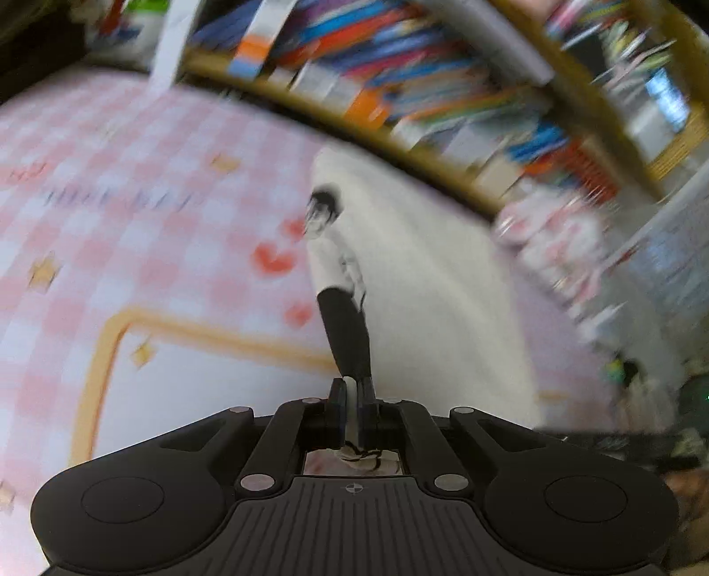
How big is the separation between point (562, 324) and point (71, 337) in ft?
2.019

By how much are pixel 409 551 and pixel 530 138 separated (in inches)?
25.10

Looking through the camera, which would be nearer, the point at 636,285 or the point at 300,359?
the point at 300,359

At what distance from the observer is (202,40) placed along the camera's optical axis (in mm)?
336

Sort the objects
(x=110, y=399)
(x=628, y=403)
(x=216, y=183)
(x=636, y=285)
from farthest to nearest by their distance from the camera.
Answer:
(x=636, y=285), (x=628, y=403), (x=216, y=183), (x=110, y=399)

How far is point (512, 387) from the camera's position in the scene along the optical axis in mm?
297

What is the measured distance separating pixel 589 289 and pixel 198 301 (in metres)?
0.629

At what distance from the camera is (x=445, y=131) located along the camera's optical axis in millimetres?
482

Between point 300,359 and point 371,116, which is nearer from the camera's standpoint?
point 300,359

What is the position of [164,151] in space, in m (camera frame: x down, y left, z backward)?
(-0.145, 0.180, -0.250)

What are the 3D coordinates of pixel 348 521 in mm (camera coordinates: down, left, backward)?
(37, 1, -48)

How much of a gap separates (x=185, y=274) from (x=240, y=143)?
194 mm

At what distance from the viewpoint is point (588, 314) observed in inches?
20.91

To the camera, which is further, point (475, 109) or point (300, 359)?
point (475, 109)

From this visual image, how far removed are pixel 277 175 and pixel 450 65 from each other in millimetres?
331

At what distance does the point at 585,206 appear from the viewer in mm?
447

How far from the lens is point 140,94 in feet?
0.922

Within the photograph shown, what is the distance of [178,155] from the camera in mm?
255

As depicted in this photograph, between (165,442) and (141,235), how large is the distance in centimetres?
18.0

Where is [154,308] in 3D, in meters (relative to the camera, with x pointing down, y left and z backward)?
(0.002, 0.120, -0.172)

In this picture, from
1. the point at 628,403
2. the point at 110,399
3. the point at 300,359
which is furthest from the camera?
the point at 628,403

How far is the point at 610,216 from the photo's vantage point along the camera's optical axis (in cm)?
56.4

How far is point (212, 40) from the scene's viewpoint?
13.41 inches
